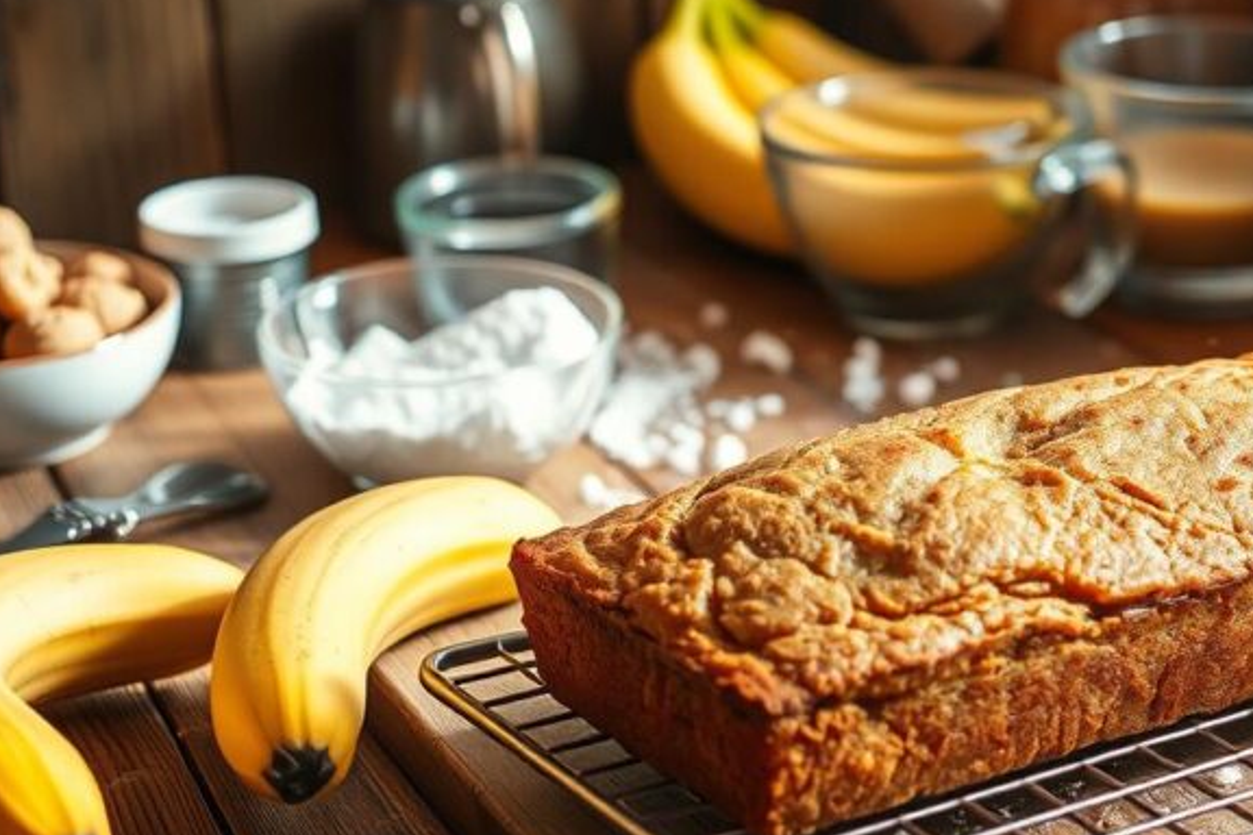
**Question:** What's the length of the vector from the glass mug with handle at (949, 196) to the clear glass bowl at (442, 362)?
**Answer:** 7.1 inches.

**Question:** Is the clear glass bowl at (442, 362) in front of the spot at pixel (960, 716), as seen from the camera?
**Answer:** No.

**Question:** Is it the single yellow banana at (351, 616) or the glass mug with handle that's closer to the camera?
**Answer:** The single yellow banana.

